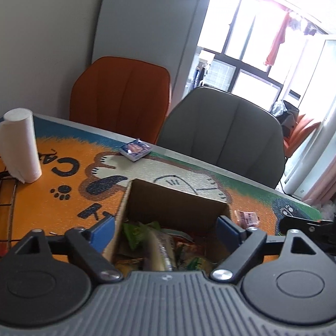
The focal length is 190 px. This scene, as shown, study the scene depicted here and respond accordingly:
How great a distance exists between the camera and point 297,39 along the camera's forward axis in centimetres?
194.8

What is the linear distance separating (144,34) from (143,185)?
30.57 inches

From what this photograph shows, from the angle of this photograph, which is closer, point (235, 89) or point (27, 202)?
point (27, 202)

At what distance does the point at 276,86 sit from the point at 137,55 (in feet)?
8.76

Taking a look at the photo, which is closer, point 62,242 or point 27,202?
point 62,242

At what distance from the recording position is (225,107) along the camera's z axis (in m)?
0.64

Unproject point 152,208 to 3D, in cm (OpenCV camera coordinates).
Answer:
(-2.4, 6.3, 29.2)

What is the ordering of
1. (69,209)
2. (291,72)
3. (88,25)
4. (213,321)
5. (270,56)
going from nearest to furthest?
1. (213,321)
2. (69,209)
3. (88,25)
4. (270,56)
5. (291,72)

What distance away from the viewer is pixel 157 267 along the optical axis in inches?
8.12

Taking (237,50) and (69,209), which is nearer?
(69,209)

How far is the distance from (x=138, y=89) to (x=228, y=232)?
2.525 feet

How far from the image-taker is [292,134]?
1620 millimetres

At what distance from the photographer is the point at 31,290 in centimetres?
4.1

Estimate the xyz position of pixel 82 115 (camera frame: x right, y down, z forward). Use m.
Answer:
(-0.387, -0.239, 0.788)

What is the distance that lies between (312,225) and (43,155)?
19.46 inches

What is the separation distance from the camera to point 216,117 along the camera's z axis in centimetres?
64.3

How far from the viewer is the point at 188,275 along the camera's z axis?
0.06 metres

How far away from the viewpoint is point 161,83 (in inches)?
29.24

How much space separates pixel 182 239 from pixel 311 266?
0.25 metres

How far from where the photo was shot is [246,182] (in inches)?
19.87

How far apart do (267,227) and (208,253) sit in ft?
0.65

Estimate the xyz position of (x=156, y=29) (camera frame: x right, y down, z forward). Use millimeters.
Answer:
(-49, -617, 695)

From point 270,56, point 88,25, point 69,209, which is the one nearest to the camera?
point 69,209
